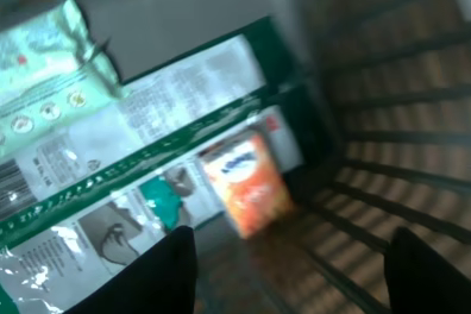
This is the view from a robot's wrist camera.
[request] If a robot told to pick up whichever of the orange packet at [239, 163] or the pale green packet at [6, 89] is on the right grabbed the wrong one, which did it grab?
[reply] the pale green packet
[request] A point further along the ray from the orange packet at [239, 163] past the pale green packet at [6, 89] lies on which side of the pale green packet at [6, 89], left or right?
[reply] left
